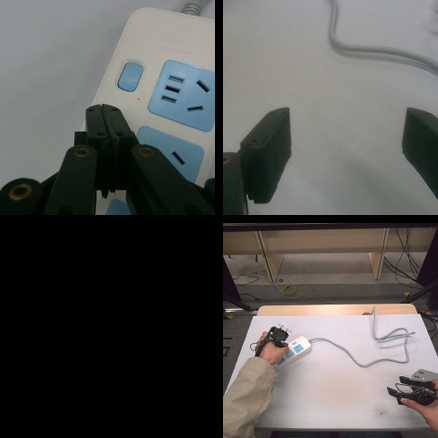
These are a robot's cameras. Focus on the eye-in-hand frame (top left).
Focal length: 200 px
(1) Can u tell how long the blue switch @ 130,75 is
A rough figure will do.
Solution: 2 cm
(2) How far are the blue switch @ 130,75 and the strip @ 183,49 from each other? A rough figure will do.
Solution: 3 cm
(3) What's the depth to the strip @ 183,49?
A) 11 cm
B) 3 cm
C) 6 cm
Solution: A
